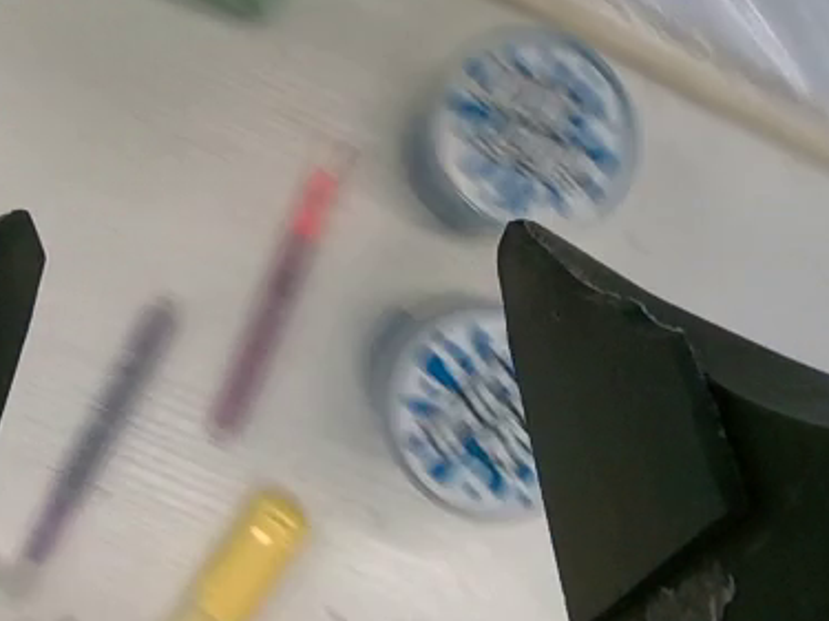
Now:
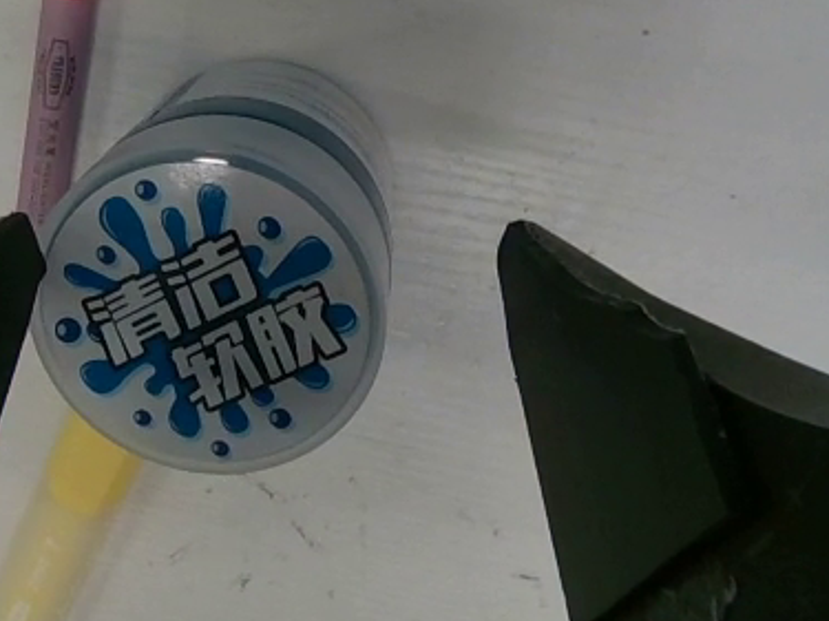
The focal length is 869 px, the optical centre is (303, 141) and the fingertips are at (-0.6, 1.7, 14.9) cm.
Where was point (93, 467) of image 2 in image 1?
[239, 580]
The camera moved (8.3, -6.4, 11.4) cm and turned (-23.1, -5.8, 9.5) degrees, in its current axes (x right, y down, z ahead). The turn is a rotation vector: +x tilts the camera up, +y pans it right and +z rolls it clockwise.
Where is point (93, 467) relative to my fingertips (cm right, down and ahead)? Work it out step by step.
In image 1: (239, 580)
Lens distortion: small
Without the rotation = (239, 580) rotated by (23.1, 5.8, -9.5) degrees = (368, 196)
Disparity in x = 368 - 93 = 275 px
Pixels from centre = 368 - 303 = 65 px
Depth = (focal length * move right - pixels from centre * move ahead) / disparity = (869 * 8.3 - 65 * 11.4) / 275 = (7212.7 - 741) / 275 = 6471.7 / 275 = 23.5 cm
Right of the camera = (x - centre x) * depth / focal length = (93 - 303) * 23.5 / 869 = -5.7 cm
Down from the camera = (y - centre y) * depth / focal length = (467 - 141) * 23.5 / 869 = 8.8 cm
Offset = (right, down, depth) - fingertips = (-5.7, 8.8, 23.5) - (-0.6, 1.7, 14.9) = (-5.1, 7.1, 8.6) cm
Would closing now pinch that exact spot? no
